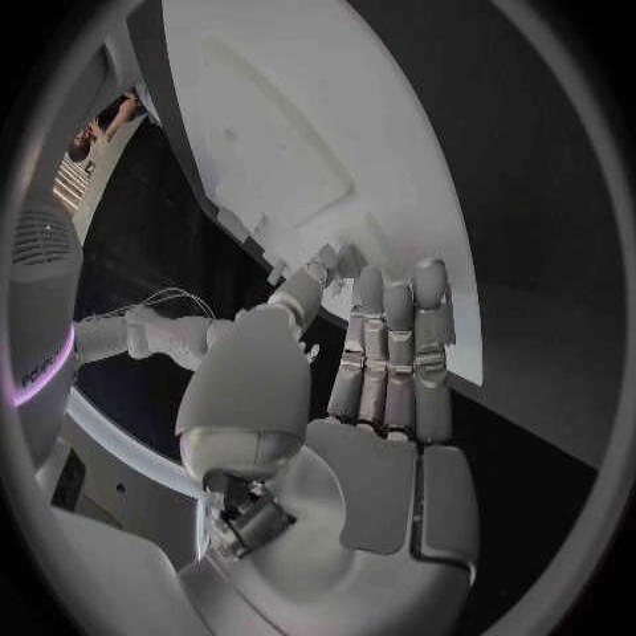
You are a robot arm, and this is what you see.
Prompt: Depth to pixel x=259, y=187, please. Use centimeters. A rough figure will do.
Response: Roughly 14 centimeters

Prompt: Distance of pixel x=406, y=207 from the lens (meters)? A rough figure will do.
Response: Roughly 0.08 meters

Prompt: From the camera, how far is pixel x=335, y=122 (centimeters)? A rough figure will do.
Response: Roughly 6 centimeters

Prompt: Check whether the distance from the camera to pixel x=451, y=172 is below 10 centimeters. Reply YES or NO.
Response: YES

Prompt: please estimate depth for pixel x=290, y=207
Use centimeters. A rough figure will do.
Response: Roughly 13 centimeters

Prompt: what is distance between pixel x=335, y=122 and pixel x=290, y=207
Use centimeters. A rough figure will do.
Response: Roughly 8 centimeters

